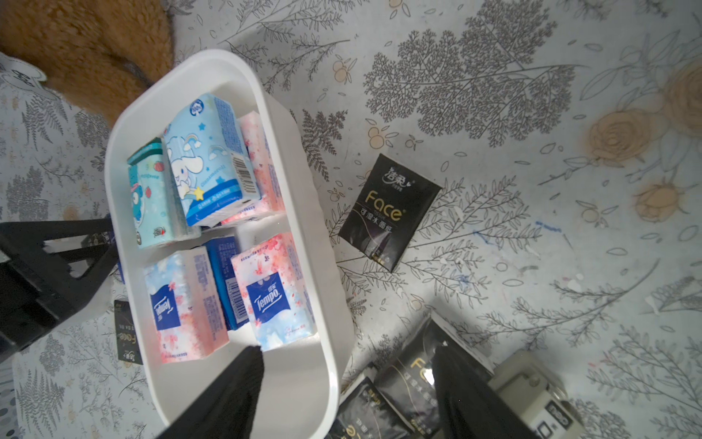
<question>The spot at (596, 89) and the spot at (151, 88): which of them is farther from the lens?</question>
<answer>the spot at (151, 88)</answer>
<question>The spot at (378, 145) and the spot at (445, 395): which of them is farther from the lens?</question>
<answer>the spot at (378, 145)</answer>
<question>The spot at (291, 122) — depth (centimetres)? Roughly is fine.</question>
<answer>19cm</answer>
